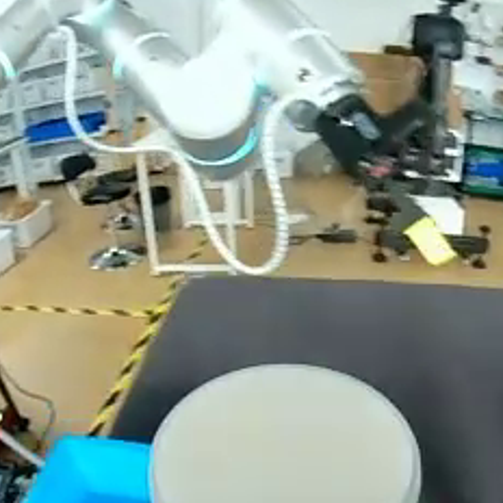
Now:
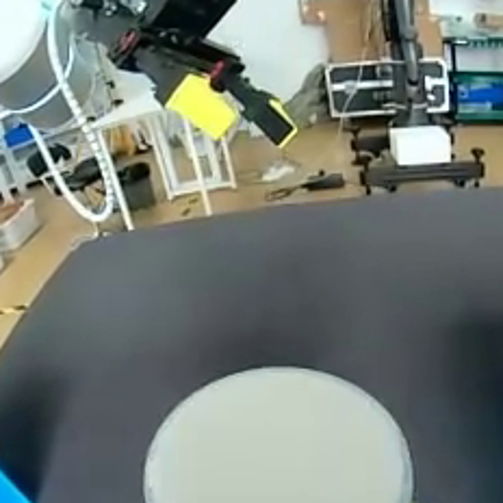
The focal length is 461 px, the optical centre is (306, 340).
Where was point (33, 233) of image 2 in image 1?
[45, 234]
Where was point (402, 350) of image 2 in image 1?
[491, 413]
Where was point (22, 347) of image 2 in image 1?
[166, 371]
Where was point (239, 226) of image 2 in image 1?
[346, 295]
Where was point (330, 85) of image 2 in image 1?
hidden
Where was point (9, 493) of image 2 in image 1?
hidden
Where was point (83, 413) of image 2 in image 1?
hidden
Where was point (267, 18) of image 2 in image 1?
hidden
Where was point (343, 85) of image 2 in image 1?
hidden
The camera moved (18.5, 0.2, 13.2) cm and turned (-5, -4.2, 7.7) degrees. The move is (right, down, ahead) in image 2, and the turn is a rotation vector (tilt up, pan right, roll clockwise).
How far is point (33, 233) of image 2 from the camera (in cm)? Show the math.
Same point in image 1: (45, 234)
Lens distortion: too large to triangulate
Depth ≈ 279.2 cm
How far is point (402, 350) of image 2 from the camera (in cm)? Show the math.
Same point in image 1: (491, 413)
Lens distortion: too large to triangulate
Depth ≈ 36.1 cm
